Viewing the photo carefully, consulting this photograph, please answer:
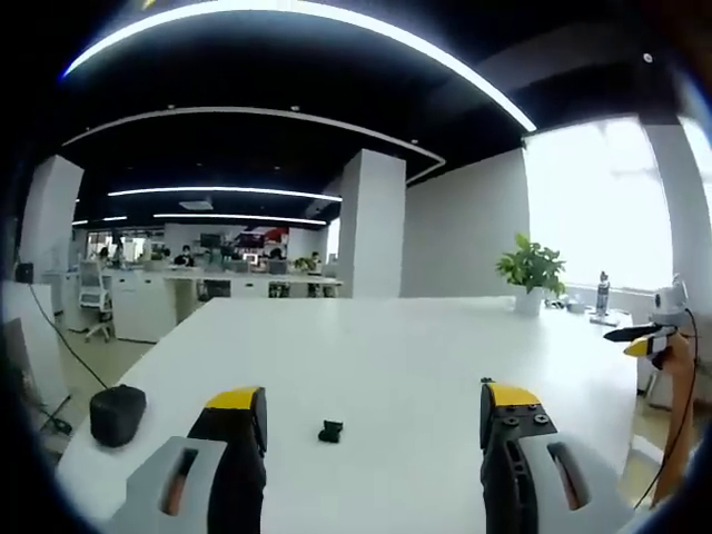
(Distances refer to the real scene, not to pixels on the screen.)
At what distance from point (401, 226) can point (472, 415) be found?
9.881 ft

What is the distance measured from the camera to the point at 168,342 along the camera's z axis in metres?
0.332

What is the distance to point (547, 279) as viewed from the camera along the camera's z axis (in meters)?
0.827

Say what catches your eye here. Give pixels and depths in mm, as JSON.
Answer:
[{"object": "large white table", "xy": [389, 367], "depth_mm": 365}]

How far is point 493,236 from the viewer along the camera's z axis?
247.2 cm

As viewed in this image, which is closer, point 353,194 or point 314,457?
point 314,457

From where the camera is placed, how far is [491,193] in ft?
8.149

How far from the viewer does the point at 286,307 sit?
818 mm

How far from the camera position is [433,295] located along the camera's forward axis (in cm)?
336.5

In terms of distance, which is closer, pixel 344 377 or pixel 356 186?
pixel 344 377

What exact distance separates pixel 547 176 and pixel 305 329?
2734 mm

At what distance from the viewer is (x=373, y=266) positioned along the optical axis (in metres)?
2.939

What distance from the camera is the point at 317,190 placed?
4.557 metres

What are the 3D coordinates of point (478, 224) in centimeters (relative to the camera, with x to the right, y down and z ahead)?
(140.9, -69.0, 266.3)

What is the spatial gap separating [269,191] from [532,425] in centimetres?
508.4

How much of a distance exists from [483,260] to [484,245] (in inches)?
7.54

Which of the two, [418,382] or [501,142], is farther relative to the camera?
[501,142]

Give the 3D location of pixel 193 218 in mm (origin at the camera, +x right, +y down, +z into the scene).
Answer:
(-4067, -1420, 4285)
